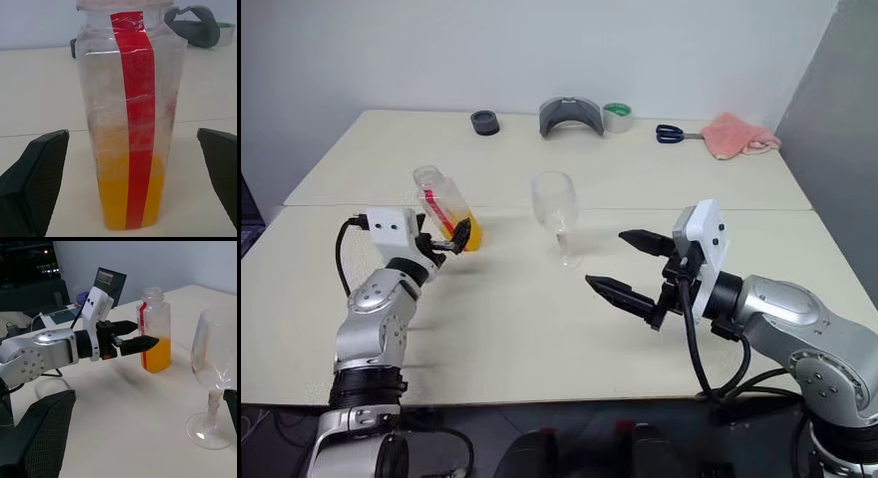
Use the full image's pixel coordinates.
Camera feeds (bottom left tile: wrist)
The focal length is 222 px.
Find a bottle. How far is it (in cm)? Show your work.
Pixel: (155, 331)
Edges: (153, 288), (153, 372)
Span in pixels = 372 - 288 = 84 px
Actual span ≈ 15.5 cm
Depth = focal length * actual span / span in pixels = 222 * 15.5 / 84 = 41.0 cm
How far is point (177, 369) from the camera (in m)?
0.432
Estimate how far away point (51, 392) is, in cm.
41.2
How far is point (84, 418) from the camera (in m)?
0.356
